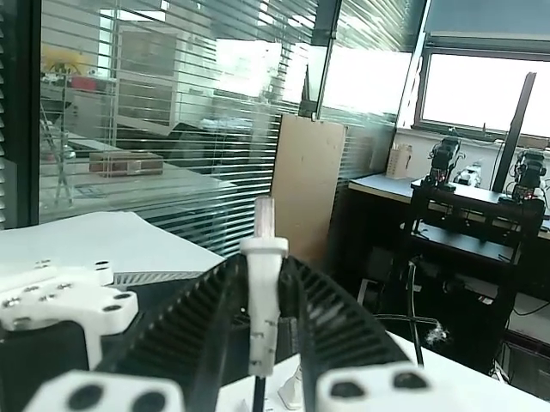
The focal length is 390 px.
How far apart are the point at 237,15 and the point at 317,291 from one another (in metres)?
1.07

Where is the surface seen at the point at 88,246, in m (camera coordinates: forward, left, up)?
(0.596, 0.276, -0.070)

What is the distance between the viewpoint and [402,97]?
2007 millimetres

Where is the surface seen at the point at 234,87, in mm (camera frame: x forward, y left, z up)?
(1084, 99, 313)

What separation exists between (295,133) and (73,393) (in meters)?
1.19

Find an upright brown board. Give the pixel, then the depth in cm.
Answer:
(309, 184), 134.5 cm

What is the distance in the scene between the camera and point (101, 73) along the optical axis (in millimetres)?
784

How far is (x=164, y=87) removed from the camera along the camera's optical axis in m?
0.91

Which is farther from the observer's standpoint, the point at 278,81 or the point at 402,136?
the point at 402,136

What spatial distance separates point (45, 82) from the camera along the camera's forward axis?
27.83 inches

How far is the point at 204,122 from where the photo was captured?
101.5 cm

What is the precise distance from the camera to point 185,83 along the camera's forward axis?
0.95 m

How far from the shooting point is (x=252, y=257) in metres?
0.13

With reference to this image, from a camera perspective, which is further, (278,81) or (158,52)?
(278,81)

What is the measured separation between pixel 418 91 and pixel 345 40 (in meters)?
0.94

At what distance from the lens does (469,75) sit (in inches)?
85.85

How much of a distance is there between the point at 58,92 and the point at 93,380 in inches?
30.70

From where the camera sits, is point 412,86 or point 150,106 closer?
point 150,106
